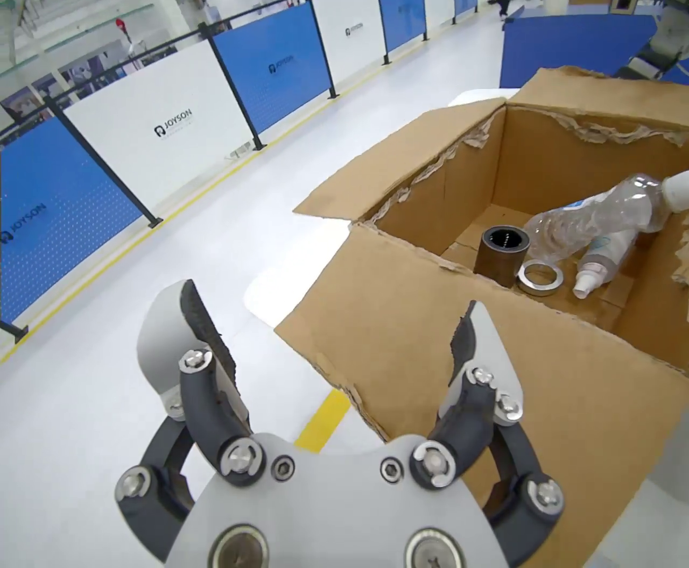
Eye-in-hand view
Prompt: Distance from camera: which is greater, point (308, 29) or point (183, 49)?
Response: point (308, 29)

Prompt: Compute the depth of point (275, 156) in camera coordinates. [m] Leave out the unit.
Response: 2.62

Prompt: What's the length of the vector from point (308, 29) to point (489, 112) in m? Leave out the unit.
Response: 3.44

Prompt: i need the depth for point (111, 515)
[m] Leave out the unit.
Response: 0.90

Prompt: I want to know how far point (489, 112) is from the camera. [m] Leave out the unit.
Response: 0.33

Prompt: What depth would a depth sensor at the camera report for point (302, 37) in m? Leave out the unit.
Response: 2.60

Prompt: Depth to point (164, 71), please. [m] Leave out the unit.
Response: 2.02

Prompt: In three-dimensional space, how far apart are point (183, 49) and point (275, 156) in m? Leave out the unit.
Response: 1.12

